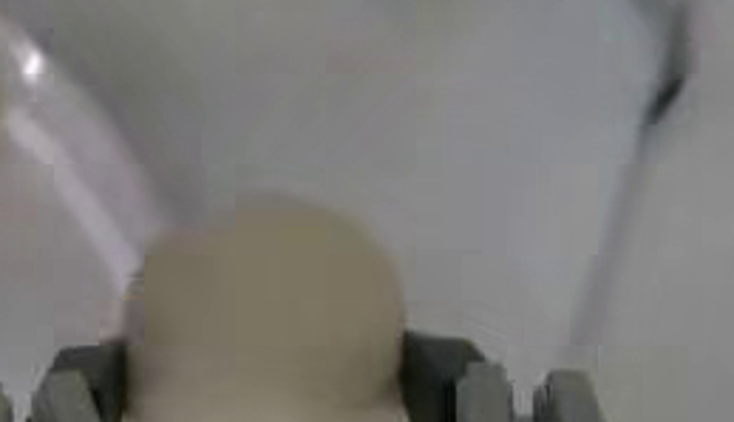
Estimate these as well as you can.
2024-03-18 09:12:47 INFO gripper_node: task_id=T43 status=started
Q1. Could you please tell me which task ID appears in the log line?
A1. T43

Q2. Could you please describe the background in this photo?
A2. The background is a blurry, plain grey surface.

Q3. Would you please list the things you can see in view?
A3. rounded object, dark gripper parts, pale shiny strip, thin dark streak

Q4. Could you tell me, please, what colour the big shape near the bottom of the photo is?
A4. It is a dull tan or beige.

Q5. Say the depth of the point at 488,397. I need it in centimeters. Just the number.
A5. 18.8

